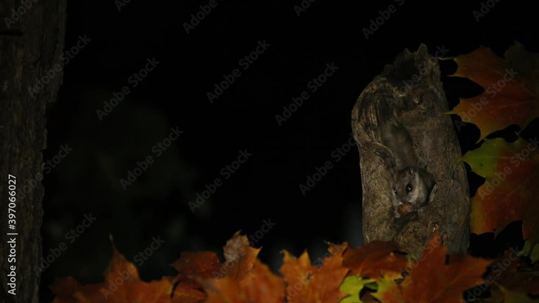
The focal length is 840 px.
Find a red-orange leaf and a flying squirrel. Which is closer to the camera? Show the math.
Red-orange leaf: at (375, 260), depth ≈ 81.2 cm
Flying squirrel: at (406, 173), depth ≈ 98.8 cm
Comparison: 81.2 < 98.8
Answer: red-orange leaf
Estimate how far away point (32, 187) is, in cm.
91.1
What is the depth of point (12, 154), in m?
0.891
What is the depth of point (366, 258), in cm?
81.2
